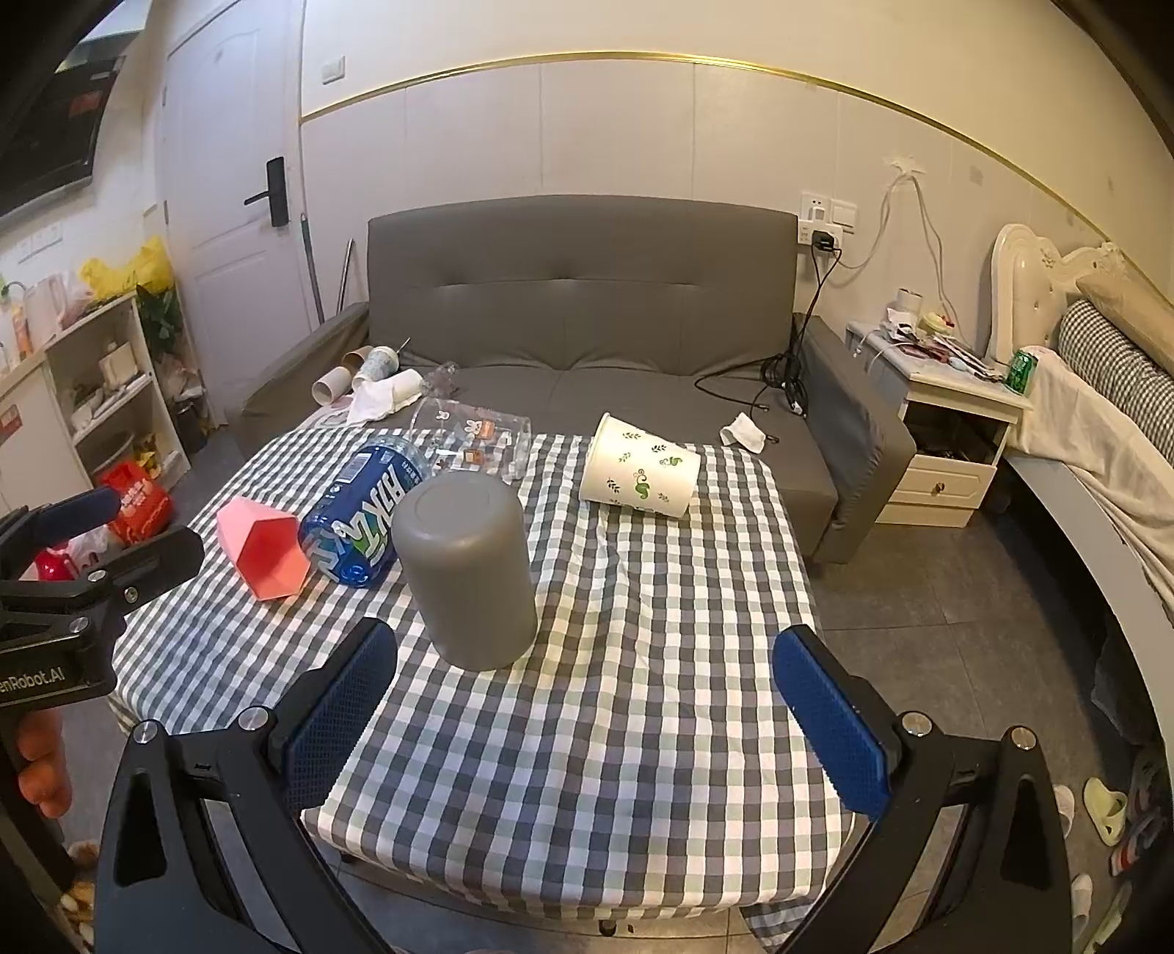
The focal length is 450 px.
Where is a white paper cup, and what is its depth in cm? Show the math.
Pixel: (637, 468)
Endpoints: (588, 454), (696, 480)
Size in pixels = √((696 − 588)² + (480 − 454)²) = 111 px
Physical size ≈ 8.2 cm
Distance = focal length × physical size ÷ size in pixels = 450 × 8.2 ÷ 111 = 33.2 cm
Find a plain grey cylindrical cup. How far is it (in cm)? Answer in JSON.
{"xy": [458, 528], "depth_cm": 20.5}
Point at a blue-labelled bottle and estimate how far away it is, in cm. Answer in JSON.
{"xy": [344, 534], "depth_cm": 26.2}
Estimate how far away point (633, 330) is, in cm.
107.4
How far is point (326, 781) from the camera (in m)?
0.06
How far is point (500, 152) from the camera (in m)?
0.94
